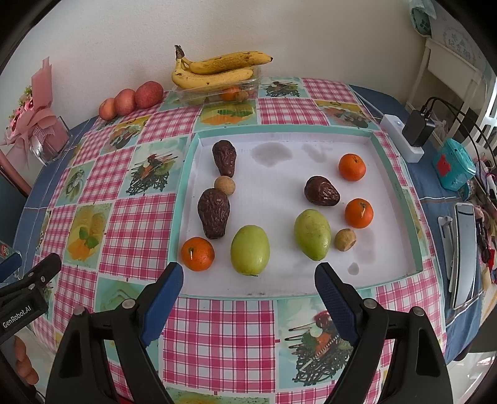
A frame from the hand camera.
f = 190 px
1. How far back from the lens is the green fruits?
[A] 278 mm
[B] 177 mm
B
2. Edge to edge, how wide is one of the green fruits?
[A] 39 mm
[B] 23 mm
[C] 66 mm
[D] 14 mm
A
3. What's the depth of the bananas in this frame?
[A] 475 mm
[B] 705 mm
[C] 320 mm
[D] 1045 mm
C
